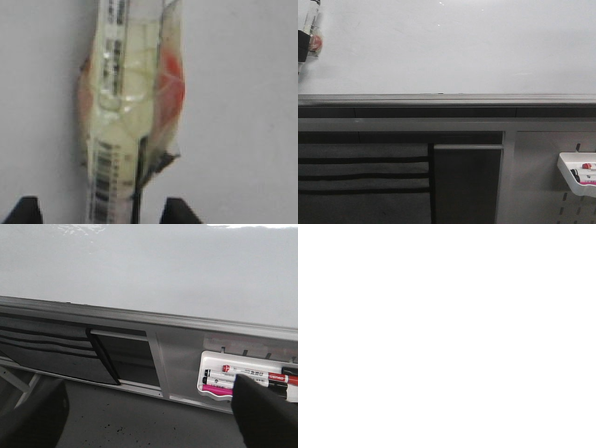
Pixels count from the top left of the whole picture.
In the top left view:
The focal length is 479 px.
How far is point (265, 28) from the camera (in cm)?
13.8
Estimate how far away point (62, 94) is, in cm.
13.7
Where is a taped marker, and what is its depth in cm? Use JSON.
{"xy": [125, 77], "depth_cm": 11.3}
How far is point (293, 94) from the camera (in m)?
0.145
